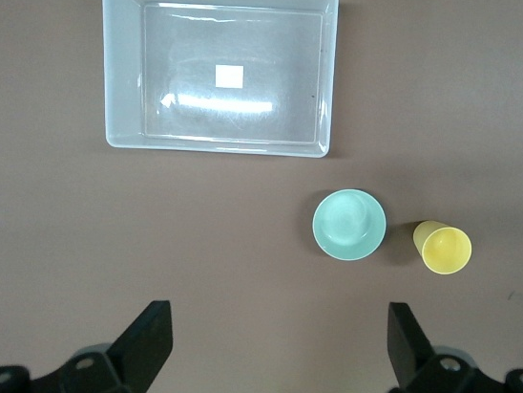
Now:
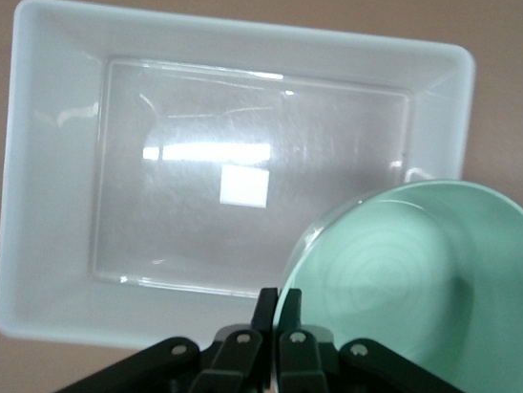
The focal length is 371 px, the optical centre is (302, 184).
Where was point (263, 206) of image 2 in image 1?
[241, 87]
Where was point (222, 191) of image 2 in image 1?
[216, 80]
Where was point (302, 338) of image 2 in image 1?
on the gripper
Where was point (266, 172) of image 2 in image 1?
[242, 67]
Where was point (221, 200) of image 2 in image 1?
[216, 85]
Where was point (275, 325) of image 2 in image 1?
on the gripper
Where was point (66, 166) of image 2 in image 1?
[128, 66]
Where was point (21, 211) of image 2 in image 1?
[113, 85]
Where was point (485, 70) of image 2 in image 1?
out of view
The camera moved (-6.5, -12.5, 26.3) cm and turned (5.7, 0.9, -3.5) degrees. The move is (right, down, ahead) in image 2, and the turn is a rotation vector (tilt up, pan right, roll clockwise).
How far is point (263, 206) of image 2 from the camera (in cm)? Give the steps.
In image 1: (241, 87)
Lens distortion: small
Without the rotation = (241, 87) rotated by (-5.7, -0.9, 3.5) degrees = (241, 122)
Disparity in y = 122 - 206 = -84 px
Pixels from centre = 122 - 184 = -62 px
Depth = (focal length * move down - pixels from centre * move ahead) / disparity = (371 * (-12.5) - (-62) * 26.3) / (-84) = (-4637.5 - (-1630.6)) / (-84) = -3006.9 / (-84) = 35.8 cm
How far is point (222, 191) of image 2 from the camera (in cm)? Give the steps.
In image 1: (216, 80)
Lens distortion: small
Without the rotation = (216, 80) rotated by (-5.7, -0.9, 3.5) degrees = (217, 113)
Disparity in y = 113 - 191 = -78 px
Pixels from centre = 113 - 184 = -71 px
Depth = (focal length * move down - pixels from centre * move ahead) / disparity = (371 * (-12.5) - (-71) * 26.3) / (-78) = (-4637.5 - (-1867.3)) / (-78) = -2770.2 / (-78) = 35.5 cm
